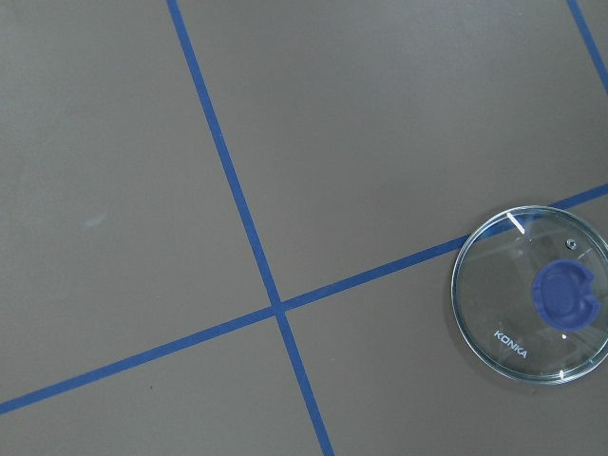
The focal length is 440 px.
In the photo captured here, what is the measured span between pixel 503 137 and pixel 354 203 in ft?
0.553

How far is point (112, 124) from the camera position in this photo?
1.475ft

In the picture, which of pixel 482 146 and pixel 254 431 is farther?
pixel 482 146

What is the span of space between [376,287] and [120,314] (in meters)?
0.253

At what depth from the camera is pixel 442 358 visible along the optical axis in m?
0.431

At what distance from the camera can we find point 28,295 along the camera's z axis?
433 mm

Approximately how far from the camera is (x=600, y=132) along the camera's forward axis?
17.86 inches

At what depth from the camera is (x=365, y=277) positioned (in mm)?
438

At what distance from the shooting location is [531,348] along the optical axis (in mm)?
433

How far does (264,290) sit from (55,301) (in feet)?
0.674

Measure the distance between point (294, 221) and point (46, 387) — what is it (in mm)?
290

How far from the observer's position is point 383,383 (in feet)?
1.406

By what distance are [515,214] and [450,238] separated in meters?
0.070

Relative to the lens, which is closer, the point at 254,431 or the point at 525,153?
the point at 254,431

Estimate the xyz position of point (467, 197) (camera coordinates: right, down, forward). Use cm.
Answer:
(16.6, -3.3, 44.6)

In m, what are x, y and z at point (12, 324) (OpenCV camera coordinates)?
(-0.285, 0.093, 0.430)

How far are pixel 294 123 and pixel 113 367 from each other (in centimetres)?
29.9

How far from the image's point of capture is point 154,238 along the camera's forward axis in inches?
17.29

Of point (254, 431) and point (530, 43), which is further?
point (530, 43)

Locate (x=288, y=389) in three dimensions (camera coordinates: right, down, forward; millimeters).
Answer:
(-15, 155, 427)

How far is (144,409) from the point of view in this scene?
42.4 centimetres
